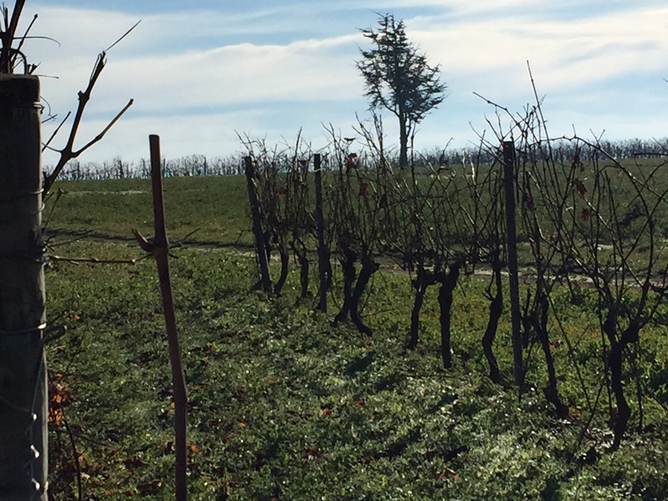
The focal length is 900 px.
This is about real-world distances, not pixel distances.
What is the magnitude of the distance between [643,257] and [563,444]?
48.5ft

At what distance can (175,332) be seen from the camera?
203 cm

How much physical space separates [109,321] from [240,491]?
5.99 m

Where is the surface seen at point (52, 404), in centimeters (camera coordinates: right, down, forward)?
(-171, 94, 553)

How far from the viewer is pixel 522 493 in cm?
607

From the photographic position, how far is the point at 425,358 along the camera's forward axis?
412 inches

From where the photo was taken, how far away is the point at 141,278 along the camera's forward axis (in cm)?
1465

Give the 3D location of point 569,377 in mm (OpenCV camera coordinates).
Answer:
(2528, 1359, 9646)

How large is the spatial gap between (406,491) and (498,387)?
10.4 ft

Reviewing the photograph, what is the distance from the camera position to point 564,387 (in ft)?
30.4

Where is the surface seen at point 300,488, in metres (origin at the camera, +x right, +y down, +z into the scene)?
(-0.23, 1.64, 6.21)

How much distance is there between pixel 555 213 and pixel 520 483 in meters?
2.83

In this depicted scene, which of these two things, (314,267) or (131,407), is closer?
(131,407)

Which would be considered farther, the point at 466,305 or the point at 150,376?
the point at 466,305

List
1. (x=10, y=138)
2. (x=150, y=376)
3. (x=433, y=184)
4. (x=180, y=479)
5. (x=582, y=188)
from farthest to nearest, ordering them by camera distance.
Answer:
1. (x=433, y=184)
2. (x=150, y=376)
3. (x=582, y=188)
4. (x=180, y=479)
5. (x=10, y=138)

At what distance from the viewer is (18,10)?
2260 millimetres

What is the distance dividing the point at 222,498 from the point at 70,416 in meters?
2.32

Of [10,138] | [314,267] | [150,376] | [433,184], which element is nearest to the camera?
[10,138]

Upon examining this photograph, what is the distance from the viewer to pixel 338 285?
1535 centimetres

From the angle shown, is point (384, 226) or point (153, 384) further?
point (384, 226)

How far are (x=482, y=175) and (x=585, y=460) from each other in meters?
44.5

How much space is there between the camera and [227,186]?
145 ft

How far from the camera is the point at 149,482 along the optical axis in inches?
255
